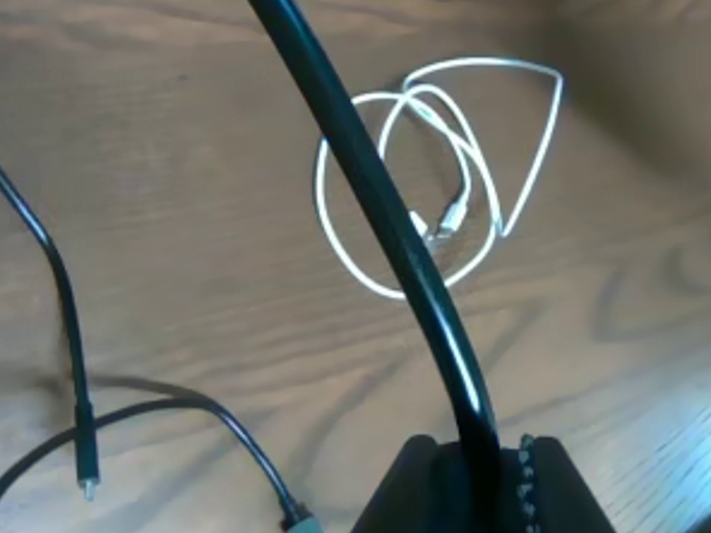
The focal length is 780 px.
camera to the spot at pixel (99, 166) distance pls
0.361 metres.

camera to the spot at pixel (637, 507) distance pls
0.497 metres.

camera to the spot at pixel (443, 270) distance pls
0.448 metres.

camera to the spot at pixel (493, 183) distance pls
0.480 metres.

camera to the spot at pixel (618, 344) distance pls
0.514 metres.

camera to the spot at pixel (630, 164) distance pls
0.555 metres.

